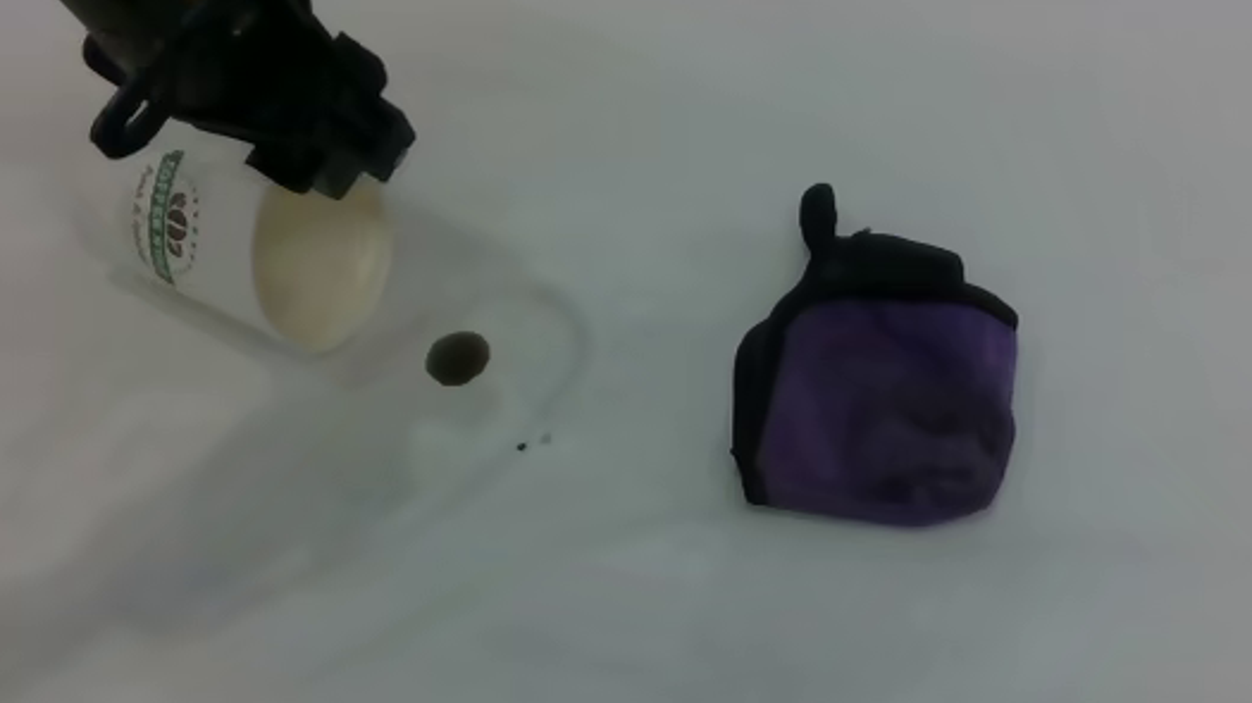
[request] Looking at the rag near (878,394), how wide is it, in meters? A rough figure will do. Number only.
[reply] 0.11
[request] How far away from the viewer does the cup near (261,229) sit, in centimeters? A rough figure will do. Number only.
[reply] 60
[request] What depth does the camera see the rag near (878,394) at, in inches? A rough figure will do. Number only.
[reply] 22
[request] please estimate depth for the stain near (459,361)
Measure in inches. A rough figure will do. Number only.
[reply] 25
